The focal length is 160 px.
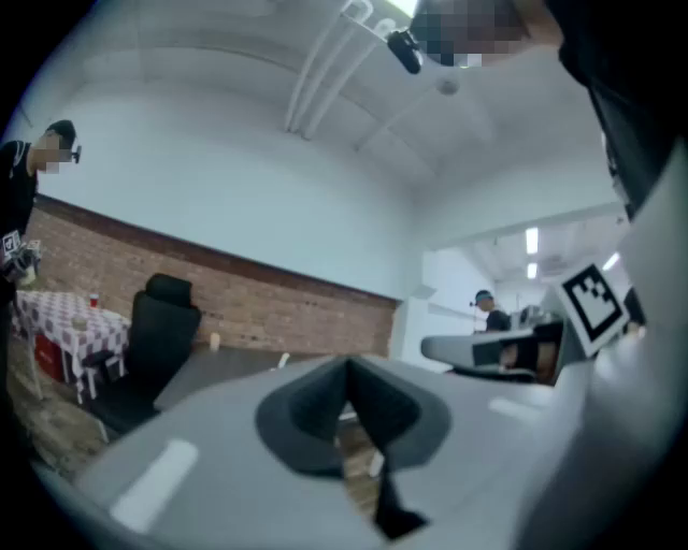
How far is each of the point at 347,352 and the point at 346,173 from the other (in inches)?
70.57

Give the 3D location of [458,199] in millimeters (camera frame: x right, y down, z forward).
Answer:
(1317, -864, 1542)

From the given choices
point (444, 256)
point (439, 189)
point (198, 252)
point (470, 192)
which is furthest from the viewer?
point (444, 256)

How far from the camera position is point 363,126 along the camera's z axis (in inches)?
55.25

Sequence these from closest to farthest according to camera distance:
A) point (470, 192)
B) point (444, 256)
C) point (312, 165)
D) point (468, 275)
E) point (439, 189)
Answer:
point (312, 165)
point (470, 192)
point (439, 189)
point (444, 256)
point (468, 275)

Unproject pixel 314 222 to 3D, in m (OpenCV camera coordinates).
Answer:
(-0.242, -0.416, 1.270)

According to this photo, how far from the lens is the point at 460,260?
291.7 cm

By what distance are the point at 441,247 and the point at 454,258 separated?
4.361ft

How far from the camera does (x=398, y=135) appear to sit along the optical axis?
142.9cm

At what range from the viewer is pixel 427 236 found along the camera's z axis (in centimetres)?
178.8

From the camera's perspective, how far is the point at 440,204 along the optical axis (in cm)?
173.4

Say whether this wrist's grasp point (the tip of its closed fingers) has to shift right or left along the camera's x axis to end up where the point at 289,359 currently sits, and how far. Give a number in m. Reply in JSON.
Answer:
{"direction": "left", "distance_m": 0.387}

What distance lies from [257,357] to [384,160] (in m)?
2.420

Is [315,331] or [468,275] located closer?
[315,331]

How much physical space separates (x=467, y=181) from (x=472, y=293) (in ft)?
9.077

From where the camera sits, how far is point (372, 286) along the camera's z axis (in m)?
1.526

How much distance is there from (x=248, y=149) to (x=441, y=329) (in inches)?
134.46

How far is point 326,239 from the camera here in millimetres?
1313

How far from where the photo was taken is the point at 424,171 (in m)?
1.814

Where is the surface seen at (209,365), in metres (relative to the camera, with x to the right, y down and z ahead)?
(-0.668, 0.456, 0.597)

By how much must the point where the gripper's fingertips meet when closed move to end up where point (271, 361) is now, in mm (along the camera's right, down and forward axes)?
(-468, 502, 790)

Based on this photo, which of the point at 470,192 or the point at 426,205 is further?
the point at 426,205

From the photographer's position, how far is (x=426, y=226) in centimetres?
184.1

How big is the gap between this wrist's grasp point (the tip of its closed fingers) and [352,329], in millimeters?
1477

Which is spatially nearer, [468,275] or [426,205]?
[426,205]

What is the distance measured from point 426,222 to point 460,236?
1.648ft

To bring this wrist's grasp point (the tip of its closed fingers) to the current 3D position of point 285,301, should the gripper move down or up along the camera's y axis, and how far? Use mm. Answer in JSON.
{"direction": "down", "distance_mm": 160}
